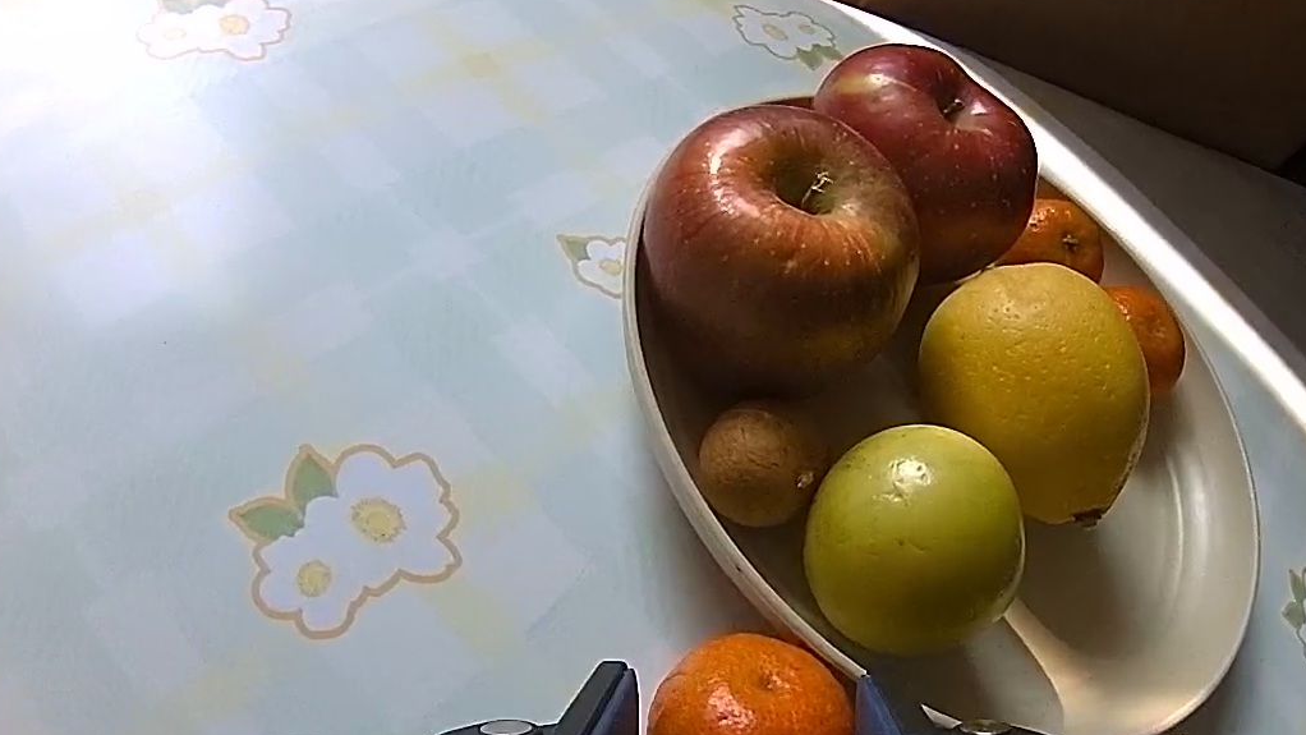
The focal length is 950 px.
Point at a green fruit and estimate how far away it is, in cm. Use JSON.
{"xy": [911, 550], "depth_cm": 17.7}
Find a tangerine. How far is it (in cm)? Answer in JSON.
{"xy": [748, 727], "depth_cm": 15.6}
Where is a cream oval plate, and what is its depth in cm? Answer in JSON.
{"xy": [1125, 624], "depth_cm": 24.3}
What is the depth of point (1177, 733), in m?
0.238
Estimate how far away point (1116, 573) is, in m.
0.253
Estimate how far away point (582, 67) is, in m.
0.271
